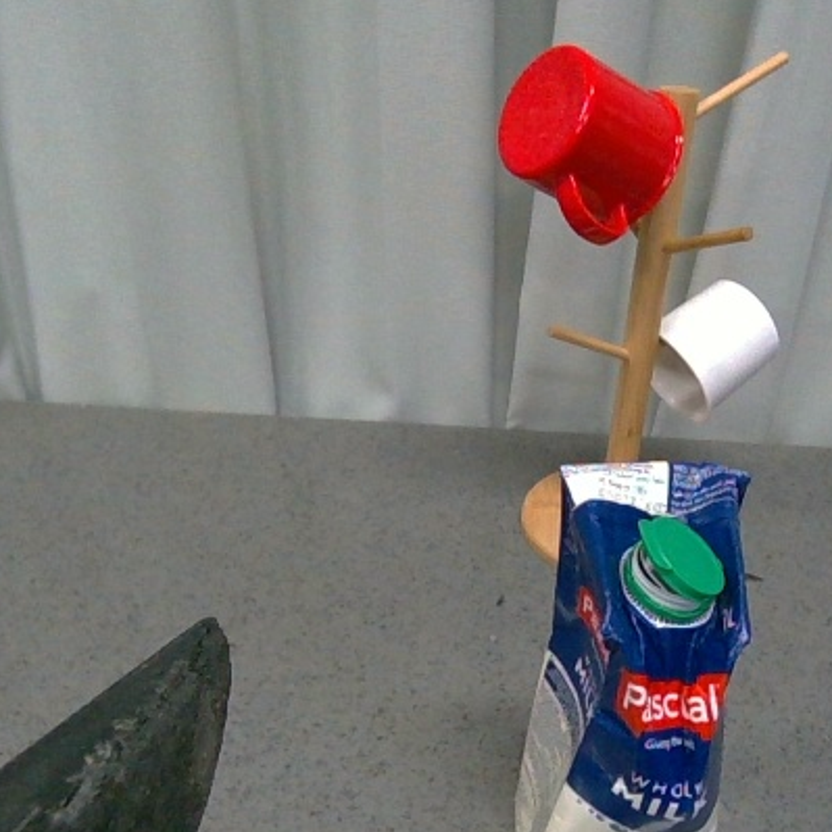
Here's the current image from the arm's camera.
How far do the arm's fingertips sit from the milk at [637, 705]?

162 mm

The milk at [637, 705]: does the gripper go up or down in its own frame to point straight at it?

down

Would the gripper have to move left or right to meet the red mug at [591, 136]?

right

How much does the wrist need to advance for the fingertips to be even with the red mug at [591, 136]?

347 mm

